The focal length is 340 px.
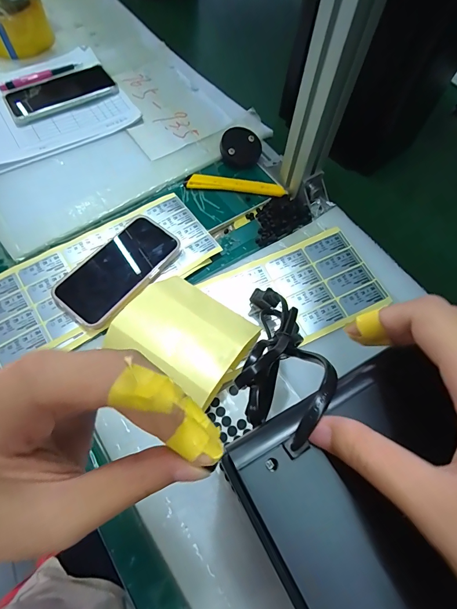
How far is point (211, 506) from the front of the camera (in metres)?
0.315

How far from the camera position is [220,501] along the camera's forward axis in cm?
31.7

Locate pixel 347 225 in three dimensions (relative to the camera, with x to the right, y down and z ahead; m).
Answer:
(0.157, -0.104, 0.452)

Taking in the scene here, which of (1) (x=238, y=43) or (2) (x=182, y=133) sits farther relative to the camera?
(1) (x=238, y=43)

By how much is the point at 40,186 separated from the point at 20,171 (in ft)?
0.137

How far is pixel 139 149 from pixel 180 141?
6.1 centimetres

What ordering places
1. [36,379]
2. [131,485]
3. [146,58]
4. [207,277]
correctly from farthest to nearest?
[146,58], [207,277], [131,485], [36,379]

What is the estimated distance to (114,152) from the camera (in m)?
0.493

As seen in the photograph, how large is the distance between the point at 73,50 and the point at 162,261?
445 mm

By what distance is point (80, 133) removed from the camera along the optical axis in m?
0.496

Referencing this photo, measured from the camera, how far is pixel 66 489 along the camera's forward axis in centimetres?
12.7

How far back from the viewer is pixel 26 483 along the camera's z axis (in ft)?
0.406

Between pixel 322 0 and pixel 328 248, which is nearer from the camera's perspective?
pixel 322 0

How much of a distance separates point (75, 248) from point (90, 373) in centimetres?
36.5

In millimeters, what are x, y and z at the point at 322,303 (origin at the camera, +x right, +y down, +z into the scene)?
(111, -2, 403)

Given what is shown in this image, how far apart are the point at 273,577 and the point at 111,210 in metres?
0.431

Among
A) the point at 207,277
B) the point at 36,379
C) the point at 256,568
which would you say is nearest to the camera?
the point at 36,379

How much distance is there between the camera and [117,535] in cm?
31.3

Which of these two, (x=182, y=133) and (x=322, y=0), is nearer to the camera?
(x=322, y=0)

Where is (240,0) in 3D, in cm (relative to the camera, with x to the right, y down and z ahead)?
(2.7, -66.0, 74.2)

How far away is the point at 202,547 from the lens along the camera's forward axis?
301mm

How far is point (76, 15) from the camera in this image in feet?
2.088

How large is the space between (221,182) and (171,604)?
463 millimetres
